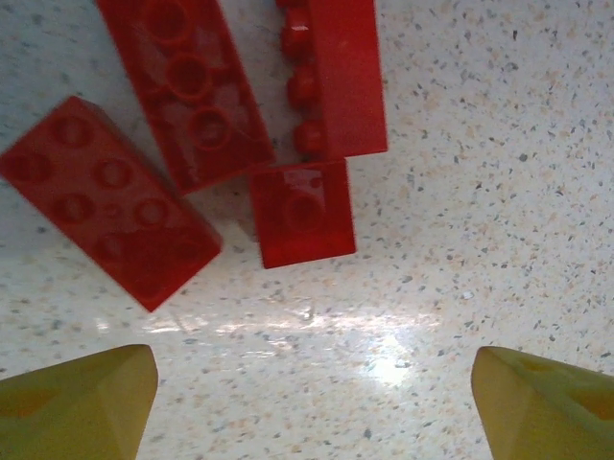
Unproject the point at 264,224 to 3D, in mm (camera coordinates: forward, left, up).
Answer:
(119, 14, 2)

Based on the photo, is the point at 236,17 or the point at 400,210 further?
the point at 400,210

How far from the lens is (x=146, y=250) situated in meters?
0.118

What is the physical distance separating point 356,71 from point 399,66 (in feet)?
0.134

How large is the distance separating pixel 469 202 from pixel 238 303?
4.03 inches

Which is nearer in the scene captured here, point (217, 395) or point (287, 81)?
point (287, 81)

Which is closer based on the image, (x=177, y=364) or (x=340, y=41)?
(x=340, y=41)

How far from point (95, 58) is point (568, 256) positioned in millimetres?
205

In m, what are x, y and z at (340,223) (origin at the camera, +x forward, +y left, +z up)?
(0.122, -0.011, 0.002)

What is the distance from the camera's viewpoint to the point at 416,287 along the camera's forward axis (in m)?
0.157

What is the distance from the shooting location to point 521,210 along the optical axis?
0.522ft

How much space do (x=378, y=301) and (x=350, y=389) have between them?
4.1cm

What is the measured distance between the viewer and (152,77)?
0.107m

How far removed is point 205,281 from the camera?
0.141m

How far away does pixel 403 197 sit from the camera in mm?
149

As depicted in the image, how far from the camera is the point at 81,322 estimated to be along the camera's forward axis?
0.135 metres

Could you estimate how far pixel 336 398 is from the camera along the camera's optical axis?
159mm
